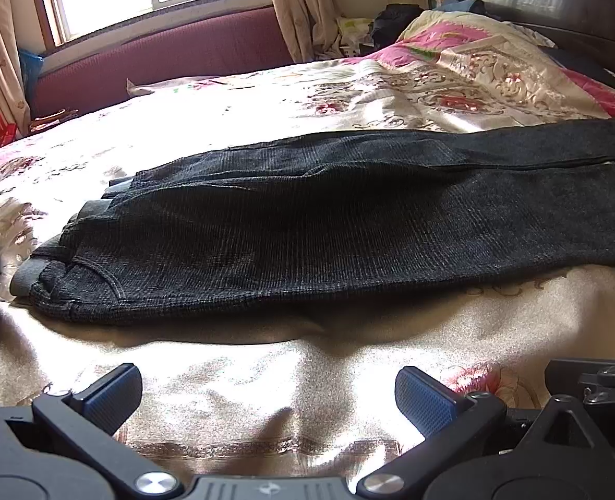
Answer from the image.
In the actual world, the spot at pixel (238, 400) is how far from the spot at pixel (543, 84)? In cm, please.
About 79.6 centimetres.
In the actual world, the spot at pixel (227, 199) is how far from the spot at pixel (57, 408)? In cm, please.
About 25.3 centimetres.
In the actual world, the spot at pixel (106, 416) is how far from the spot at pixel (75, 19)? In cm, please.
About 274.4 centimetres.
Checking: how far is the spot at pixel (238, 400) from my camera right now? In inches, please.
About 6.6 inches.
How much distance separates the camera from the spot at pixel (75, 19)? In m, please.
About 1.863 metres.
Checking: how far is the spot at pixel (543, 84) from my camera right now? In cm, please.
About 62.7 centimetres.
